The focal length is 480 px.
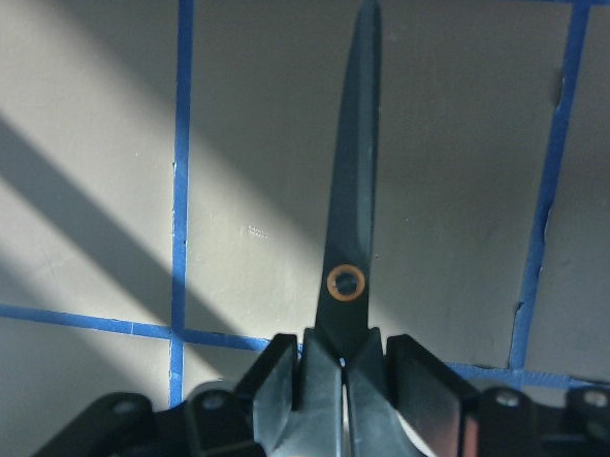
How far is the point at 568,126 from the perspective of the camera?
29.2cm

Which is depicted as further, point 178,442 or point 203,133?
point 203,133

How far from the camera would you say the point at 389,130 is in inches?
11.99

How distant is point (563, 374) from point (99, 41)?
37.8 centimetres

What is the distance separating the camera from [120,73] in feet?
1.050

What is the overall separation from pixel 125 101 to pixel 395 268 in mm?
211

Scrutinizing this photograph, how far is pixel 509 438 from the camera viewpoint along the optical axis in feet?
0.287

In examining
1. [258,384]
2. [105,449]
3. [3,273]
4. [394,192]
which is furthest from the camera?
[3,273]

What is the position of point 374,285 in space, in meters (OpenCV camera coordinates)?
(0.046, 0.038, 0.323)

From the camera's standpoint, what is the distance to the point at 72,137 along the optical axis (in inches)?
13.09

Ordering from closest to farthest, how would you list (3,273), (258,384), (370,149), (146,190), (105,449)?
(105,449)
(258,384)
(370,149)
(146,190)
(3,273)

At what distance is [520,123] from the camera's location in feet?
0.967

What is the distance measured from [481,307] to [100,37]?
0.307 metres

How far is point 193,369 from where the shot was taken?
1.153 ft

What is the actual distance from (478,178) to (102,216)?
255 millimetres

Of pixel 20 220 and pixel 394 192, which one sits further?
pixel 20 220

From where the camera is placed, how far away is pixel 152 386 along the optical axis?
358 millimetres

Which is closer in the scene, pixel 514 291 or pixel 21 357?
pixel 514 291

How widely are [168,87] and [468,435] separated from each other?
11.16 inches

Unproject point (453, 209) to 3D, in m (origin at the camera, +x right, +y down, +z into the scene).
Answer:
(0.095, -0.012, 0.308)

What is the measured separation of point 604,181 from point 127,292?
325mm

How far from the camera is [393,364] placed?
136mm

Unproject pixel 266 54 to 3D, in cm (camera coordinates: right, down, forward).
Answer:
(-2.4, -11.0, 30.6)
